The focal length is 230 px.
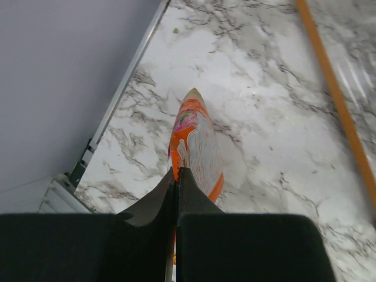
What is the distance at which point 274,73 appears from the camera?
0.27 metres

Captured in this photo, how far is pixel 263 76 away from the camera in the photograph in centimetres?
27.8

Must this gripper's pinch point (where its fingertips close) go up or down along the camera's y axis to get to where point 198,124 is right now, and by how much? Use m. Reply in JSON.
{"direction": "up", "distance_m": 0.033}

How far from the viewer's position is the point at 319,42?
0.24 metres

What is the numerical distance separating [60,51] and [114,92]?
11.7 centimetres

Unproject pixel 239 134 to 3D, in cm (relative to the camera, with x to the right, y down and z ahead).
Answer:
(6.2, -1.3, 29.1)

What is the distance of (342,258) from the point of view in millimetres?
260

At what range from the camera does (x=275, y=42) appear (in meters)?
0.27

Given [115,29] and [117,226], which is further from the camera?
[115,29]

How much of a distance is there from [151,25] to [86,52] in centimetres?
10.0

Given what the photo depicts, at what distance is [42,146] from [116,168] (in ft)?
0.35

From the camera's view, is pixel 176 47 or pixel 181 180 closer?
pixel 181 180

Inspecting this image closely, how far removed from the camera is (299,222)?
33 millimetres

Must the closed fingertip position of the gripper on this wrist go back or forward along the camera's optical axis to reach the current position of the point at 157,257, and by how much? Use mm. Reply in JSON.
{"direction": "back", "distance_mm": 92}

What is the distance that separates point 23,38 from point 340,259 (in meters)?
0.41

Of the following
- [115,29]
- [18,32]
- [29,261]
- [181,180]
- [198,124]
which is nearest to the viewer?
[29,261]

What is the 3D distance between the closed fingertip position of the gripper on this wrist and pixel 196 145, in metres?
0.03

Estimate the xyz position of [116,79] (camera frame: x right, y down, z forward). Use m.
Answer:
(-0.116, -0.103, 0.363)

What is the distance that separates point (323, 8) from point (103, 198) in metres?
0.39

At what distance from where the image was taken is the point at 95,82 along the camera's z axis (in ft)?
1.10

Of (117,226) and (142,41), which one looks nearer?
(117,226)

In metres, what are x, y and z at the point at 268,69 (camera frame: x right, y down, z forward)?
(0.094, -0.090, 0.276)

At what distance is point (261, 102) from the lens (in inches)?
11.05

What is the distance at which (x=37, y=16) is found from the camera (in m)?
0.22

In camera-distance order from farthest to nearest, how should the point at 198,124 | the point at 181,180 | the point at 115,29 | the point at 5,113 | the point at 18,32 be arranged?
the point at 115,29 > the point at 5,113 > the point at 18,32 > the point at 198,124 > the point at 181,180

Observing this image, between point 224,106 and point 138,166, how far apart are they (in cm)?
15.3

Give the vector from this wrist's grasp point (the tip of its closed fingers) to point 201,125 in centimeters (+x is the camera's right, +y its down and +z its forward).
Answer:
(1.6, -3.2, 2.9)
